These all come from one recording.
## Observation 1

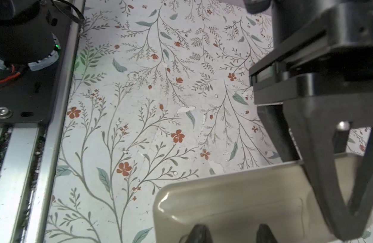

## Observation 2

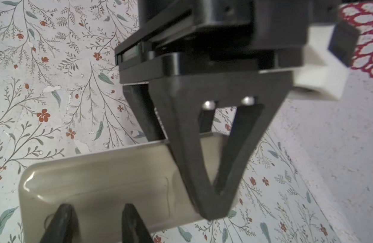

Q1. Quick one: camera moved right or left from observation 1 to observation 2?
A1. right

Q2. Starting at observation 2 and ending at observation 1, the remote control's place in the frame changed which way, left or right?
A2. right

